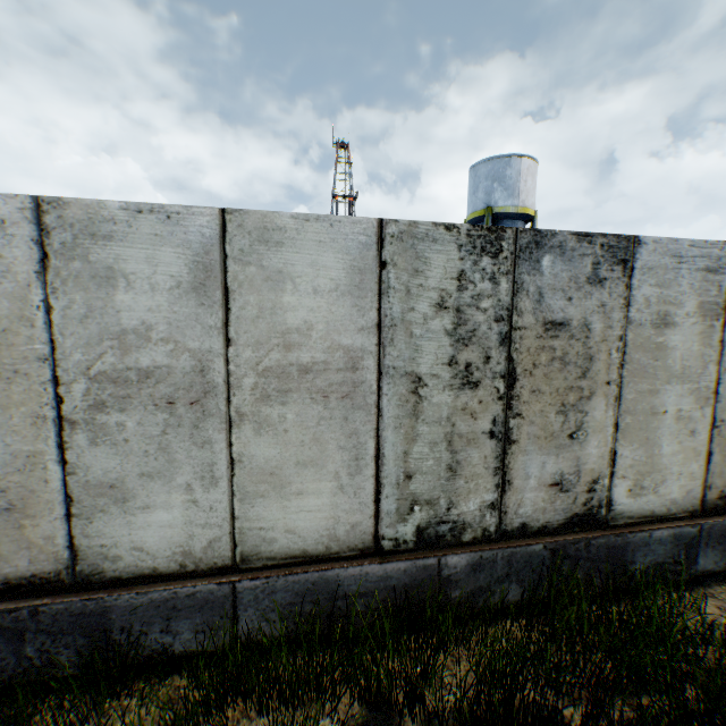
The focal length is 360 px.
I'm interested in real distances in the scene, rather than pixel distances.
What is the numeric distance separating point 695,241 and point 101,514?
231 inches

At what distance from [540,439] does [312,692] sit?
292 cm

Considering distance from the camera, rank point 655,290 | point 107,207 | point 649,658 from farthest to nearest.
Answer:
point 655,290
point 649,658
point 107,207

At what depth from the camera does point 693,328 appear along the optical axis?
3705mm

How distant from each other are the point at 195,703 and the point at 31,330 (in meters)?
2.91

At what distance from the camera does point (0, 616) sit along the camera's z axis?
2723 mm

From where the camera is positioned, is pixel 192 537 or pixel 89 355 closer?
pixel 89 355

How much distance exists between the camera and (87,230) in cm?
257

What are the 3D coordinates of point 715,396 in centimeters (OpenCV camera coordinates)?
(375, 36, 387)

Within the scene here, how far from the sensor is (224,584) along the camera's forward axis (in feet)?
9.93

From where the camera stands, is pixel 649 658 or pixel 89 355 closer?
pixel 89 355

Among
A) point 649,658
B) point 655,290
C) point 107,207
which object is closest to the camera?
point 107,207

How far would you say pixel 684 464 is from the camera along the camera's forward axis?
3.89 meters

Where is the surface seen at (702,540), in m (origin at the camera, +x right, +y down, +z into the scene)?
(3.77, 1.97, 4.02)

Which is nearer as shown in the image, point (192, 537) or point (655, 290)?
point (192, 537)

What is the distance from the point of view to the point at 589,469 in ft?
12.0

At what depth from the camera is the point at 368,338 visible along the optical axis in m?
3.06

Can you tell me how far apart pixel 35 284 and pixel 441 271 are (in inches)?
120

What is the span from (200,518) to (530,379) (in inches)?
124

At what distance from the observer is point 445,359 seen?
321 centimetres

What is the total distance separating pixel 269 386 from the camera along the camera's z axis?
9.66ft

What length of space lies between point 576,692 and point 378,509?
2.12m

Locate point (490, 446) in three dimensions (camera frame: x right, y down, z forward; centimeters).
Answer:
(120, 78, 341)
